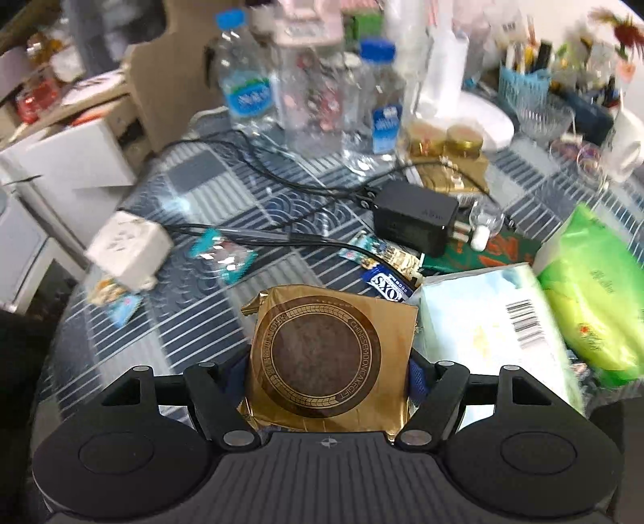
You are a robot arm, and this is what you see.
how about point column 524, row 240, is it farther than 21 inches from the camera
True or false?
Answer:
false
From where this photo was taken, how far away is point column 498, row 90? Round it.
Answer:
approx. 16 inches
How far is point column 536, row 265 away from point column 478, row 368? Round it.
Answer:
approx. 5 inches
